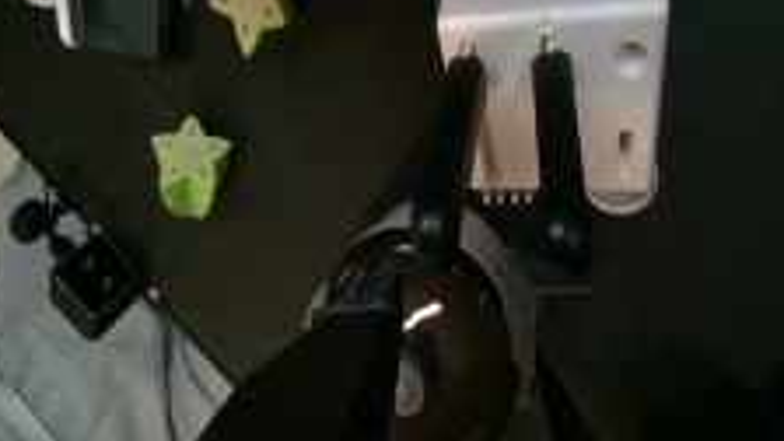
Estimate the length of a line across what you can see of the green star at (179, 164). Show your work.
Real span ≈ 4.4 cm
Endpoints: (154, 158), (222, 175)
Apparent span = sqrt((222 - 154)^2 + (175 - 158)^2) = 70 px
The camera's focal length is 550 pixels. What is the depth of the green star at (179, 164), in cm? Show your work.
Depth = focal length * real span / apparent span = 550 * 4.4 / 70 = 34.6 cm
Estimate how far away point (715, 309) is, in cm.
30.7
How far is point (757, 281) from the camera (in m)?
0.295
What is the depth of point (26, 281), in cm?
64.6
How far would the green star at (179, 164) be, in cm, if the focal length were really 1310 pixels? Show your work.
Depth = focal length * real span / apparent span = 1310 * 4.4 / 70 = 82.3 cm
